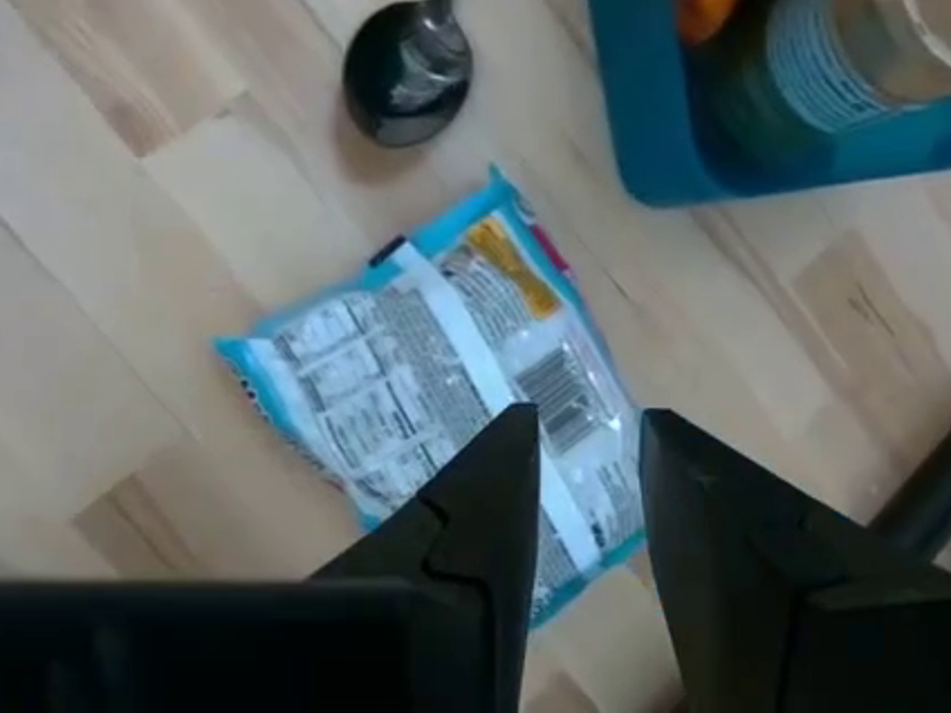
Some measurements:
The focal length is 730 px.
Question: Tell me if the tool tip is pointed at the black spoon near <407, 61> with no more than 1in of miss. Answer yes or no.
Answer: no

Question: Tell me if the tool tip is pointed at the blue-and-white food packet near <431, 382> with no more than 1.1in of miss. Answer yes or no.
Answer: no

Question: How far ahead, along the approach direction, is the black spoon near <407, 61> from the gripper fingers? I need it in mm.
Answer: 161mm

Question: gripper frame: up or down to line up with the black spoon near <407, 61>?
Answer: up

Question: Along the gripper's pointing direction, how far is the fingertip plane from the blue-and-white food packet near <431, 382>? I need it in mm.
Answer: 107mm

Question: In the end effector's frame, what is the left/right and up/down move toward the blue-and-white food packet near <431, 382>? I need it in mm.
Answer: left by 39mm; down by 43mm

